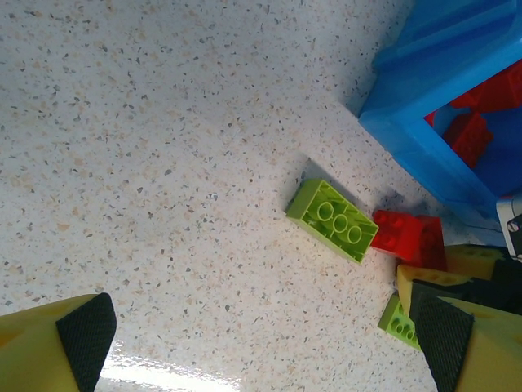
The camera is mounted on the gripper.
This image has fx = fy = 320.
1. Confirm or deny: the lime-green studded plastic brick at (320,210) is wider than 8 cm. Answer yes or no.
No
2. Tell me the distance from the viewpoint to the lime-green studded plastic brick at (320,210). Measure in centimeters.
22 cm
3. How far into the scene is the small red lego at (468,136), counting from the camera, in centimeters?
28 cm
